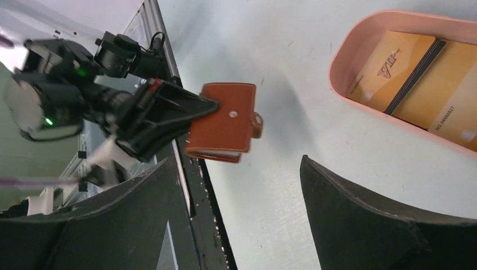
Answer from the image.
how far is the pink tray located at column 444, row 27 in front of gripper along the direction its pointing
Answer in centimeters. 13.9 centimeters in the pointing direction.
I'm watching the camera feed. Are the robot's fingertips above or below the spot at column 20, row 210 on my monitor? The robot's fingertips appear above the spot at column 20, row 210 in the photo.
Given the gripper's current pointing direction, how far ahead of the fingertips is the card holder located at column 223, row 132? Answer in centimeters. Looks like 10.9 centimeters.
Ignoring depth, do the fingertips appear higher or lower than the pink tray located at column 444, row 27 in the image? In the image, the fingertips appear lower than the pink tray located at column 444, row 27.
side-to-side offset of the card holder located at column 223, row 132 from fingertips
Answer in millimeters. I'd say 20 millimeters left.
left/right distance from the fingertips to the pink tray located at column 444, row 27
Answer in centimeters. 19.4 centimeters right, approximately.
